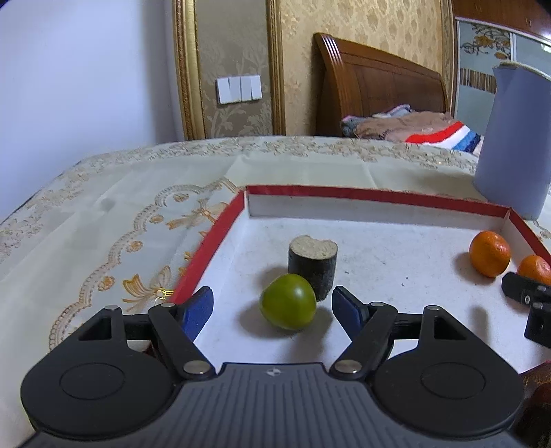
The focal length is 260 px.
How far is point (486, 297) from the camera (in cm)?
15.3
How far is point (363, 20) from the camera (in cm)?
102.2
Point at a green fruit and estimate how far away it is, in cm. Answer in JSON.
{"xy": [287, 306], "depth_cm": 14.1}
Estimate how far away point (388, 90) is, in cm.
122.4
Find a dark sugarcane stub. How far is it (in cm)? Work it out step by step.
Pixel: (312, 266)
Edges: (288, 264), (334, 271)
Size in the image = sqrt((334 - 288)^2 + (271 - 264)^2) = 47 px
Physical size: about 3.2 cm
Depth = focal length * physical size / size in the image = 260 * 3.2 / 47 = 17.7 cm
